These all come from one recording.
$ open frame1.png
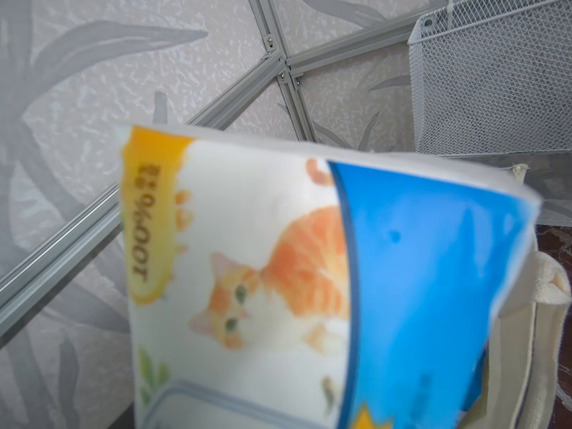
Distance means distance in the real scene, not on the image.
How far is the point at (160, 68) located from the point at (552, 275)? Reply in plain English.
In the real scene, the point at (160, 68) and the point at (552, 275) are separated by 457 mm, point to point.
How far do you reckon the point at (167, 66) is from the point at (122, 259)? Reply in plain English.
In the real scene, the point at (167, 66) and the point at (122, 259) are separated by 262 mm, point to point.
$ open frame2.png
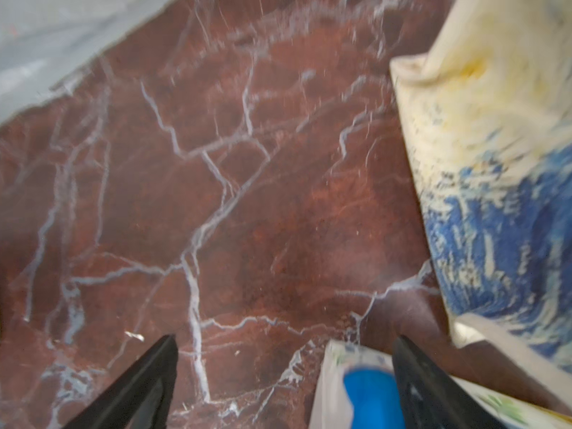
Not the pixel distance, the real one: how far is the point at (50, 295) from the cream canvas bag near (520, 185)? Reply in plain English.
The distance separating the point at (50, 295) and the cream canvas bag near (520, 185) is roughly 256 mm.
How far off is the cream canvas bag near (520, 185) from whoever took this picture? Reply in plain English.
The distance from the camera to the cream canvas bag near (520, 185) is 98 mm.
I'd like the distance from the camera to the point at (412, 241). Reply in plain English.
From where the picture was taken, the point at (412, 241) is about 139 mm away.
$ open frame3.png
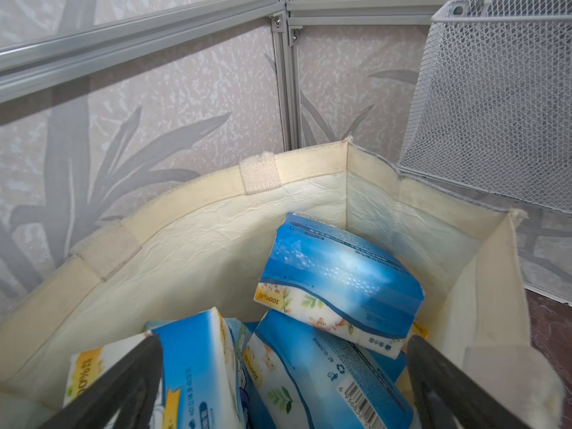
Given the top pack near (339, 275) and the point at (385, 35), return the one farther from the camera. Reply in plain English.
Of the two, the top pack near (339, 275) and the point at (385, 35), the farther is the point at (385, 35).
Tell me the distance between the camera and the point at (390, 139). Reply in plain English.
The camera's distance to the point at (390, 139) comes out to 471 mm.
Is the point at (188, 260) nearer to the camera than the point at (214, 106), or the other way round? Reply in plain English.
Of the point at (214, 106) and the point at (188, 260), the shallower in depth is the point at (188, 260).
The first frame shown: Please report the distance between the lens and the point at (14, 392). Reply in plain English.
The point at (14, 392) has a depth from the camera of 250 mm.
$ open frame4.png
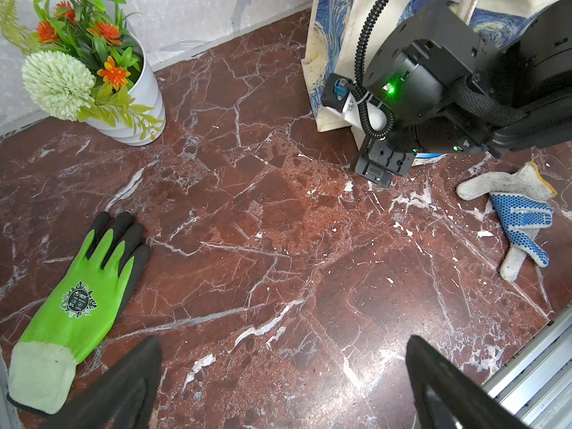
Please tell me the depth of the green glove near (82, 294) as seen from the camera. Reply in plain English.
Measured from the camera, the green glove near (82, 294) is 330 mm away.
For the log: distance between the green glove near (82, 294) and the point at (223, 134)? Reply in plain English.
A straight line from the green glove near (82, 294) to the point at (223, 134) would be 307 mm long.
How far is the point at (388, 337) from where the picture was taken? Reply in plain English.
From where the picture was taken, the point at (388, 337) is about 358 mm away.
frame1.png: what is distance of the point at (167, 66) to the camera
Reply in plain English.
The distance from the camera to the point at (167, 66) is 348 mm.
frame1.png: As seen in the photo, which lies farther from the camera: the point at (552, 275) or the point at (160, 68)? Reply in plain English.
Between the point at (552, 275) and the point at (160, 68), the one lying at greater depth is the point at (160, 68).
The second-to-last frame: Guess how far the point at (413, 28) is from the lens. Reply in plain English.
Relative to the camera, the point at (413, 28) sits at a depth of 356 mm.
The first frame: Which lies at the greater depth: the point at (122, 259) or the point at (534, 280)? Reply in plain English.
For the point at (122, 259) versus the point at (534, 280), the deeper object is the point at (122, 259).
